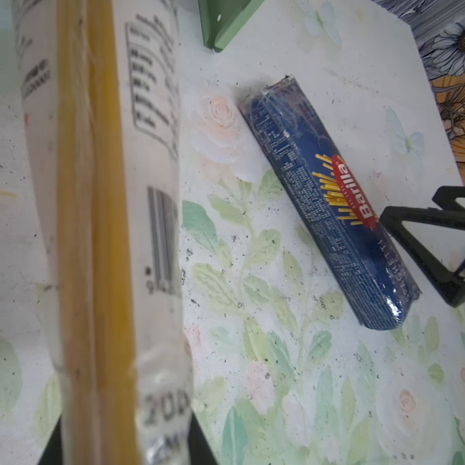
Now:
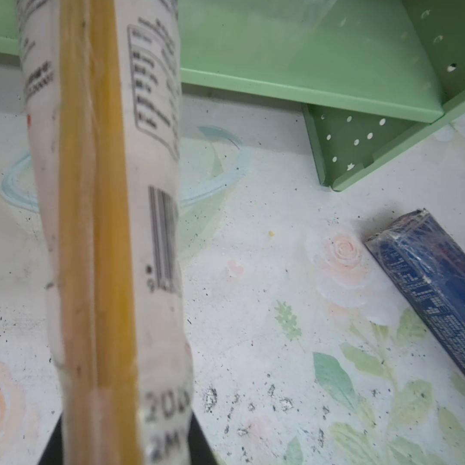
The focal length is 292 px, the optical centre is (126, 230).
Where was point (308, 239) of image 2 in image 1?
[187, 95]
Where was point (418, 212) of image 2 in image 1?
[286, 77]
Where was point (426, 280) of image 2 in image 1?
[285, 135]
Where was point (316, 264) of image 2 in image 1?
[193, 119]
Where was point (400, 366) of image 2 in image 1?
[258, 217]
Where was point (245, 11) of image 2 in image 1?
out of view
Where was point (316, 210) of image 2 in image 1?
[197, 68]
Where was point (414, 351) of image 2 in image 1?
[271, 205]
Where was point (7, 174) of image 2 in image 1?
out of view
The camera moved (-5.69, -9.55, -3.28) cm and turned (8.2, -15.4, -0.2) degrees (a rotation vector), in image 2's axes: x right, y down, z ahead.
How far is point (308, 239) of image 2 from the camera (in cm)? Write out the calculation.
Same point in image 1: (187, 95)
Lens distortion: small, but non-square pixels can throw off triangulation
Depth ≈ 31.5 cm
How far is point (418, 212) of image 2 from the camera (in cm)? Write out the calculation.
Same point in image 1: (286, 77)
Lens distortion: small, but non-square pixels can throw off triangulation
Depth ≈ 31.4 cm
